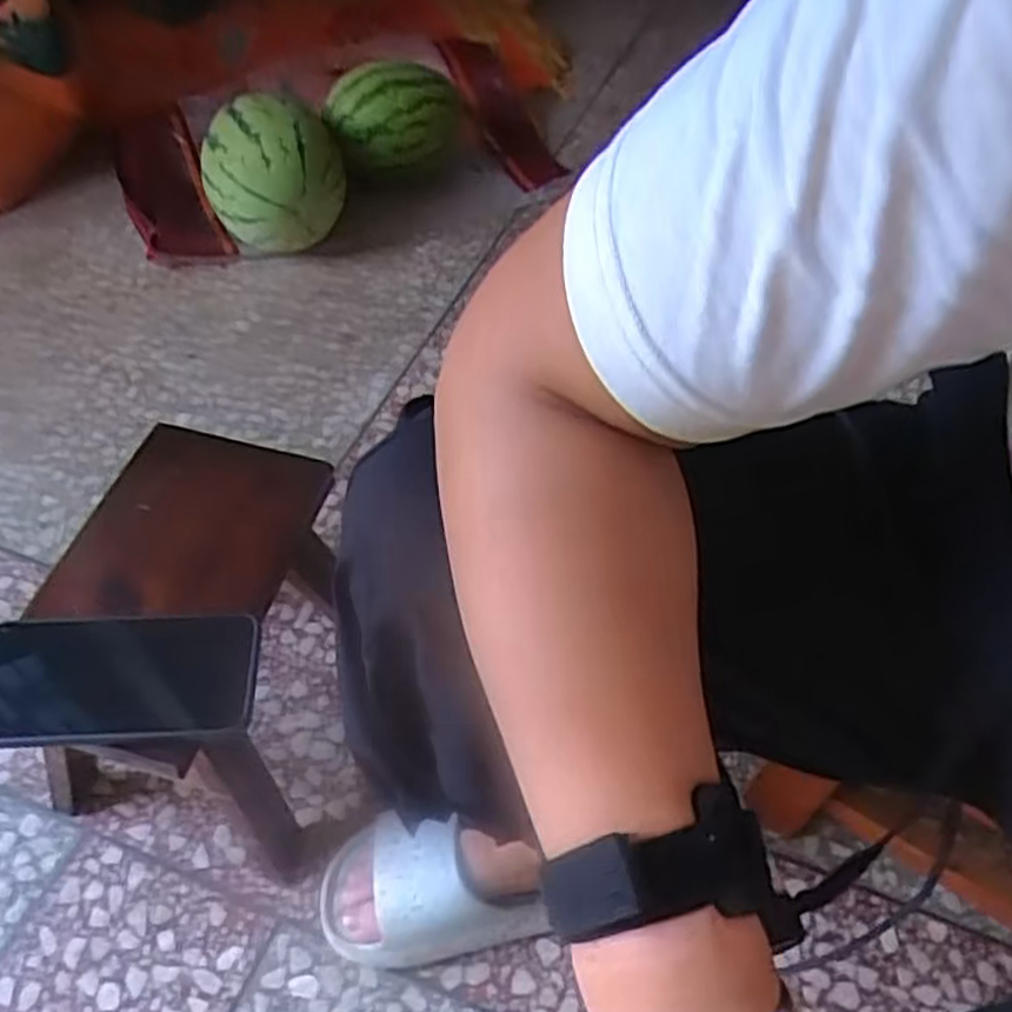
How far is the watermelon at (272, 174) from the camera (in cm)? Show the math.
Opposite edges: (270, 92), (270, 254)
True span ≈ 20.4 cm
Apparent span = 254 − 92 = 162 px
Focal length ≈ 880 px
Distance = focal length × true span / apparent span = 880 × 20.4 / 162 = 110.8 cm
